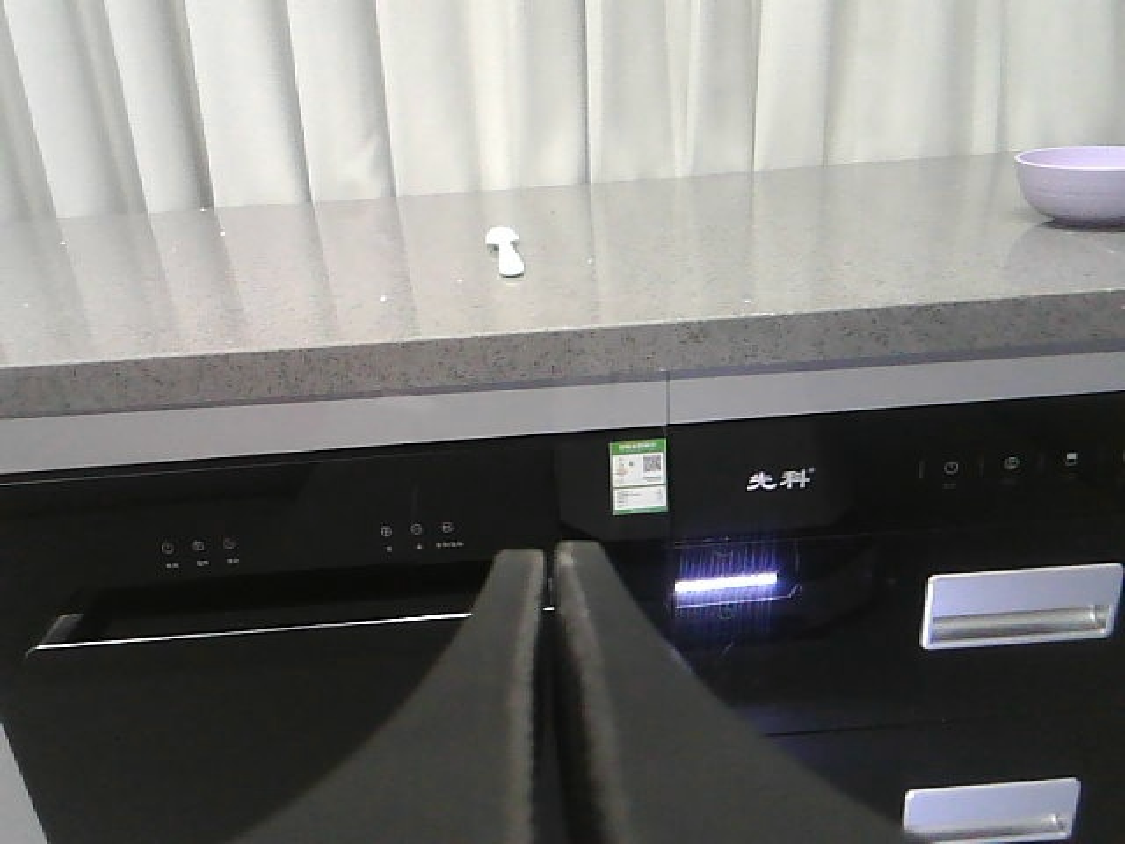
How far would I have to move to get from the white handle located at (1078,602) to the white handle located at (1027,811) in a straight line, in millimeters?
about 237 millimeters
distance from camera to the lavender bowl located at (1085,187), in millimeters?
about 743 millimeters
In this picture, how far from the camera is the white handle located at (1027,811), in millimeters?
about 829 millimeters
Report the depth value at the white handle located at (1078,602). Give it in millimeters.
about 740 millimeters
